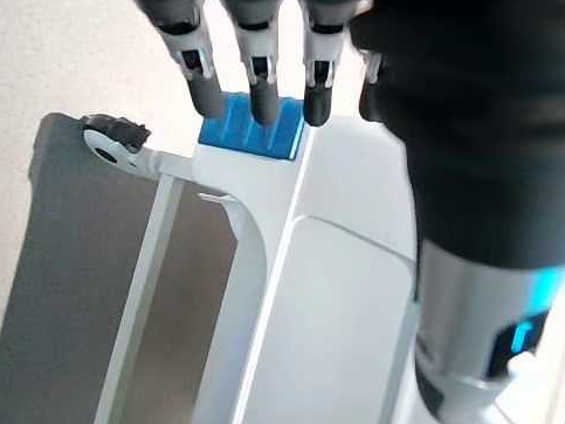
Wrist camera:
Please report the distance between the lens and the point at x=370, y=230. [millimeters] It's 268mm away.
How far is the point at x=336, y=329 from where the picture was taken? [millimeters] 265mm or so.
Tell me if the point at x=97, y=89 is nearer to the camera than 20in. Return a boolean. False
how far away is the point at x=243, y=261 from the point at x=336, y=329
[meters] approx 0.116m
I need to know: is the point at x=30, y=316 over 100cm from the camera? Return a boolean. False
